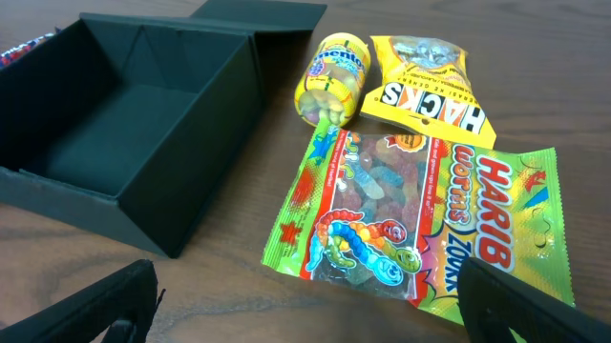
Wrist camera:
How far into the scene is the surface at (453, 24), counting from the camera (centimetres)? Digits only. 40.1
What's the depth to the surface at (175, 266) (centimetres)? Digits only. 22.2
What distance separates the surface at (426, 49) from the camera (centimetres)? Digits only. 29.8
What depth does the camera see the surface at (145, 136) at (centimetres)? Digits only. 30.5
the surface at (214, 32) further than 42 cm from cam No.
